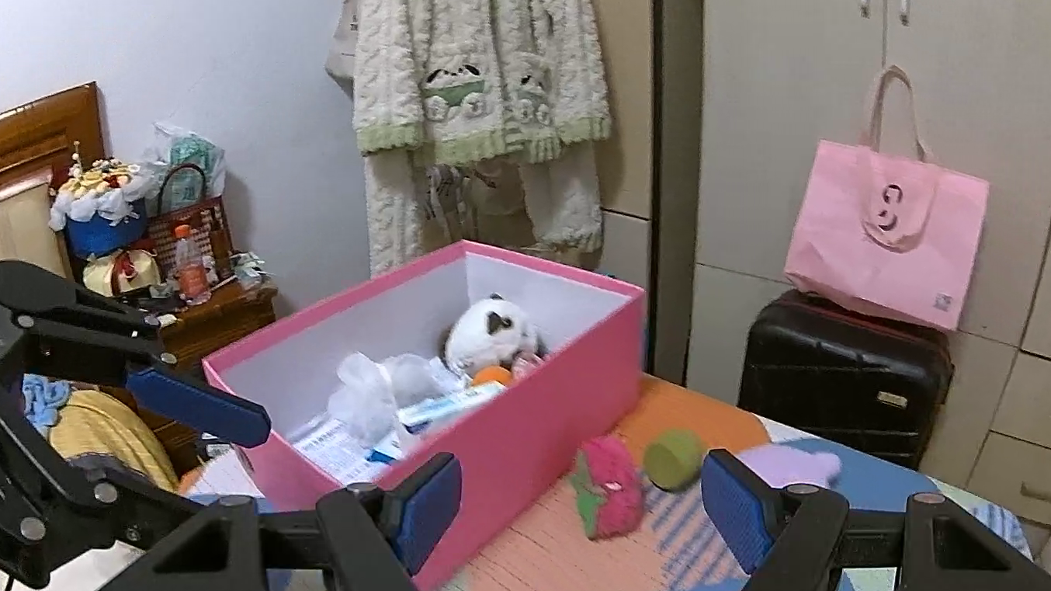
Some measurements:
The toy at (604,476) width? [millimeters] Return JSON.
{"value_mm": 44}
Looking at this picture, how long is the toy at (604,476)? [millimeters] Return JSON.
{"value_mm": 67}
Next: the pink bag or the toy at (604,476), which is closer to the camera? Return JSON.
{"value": "toy"}
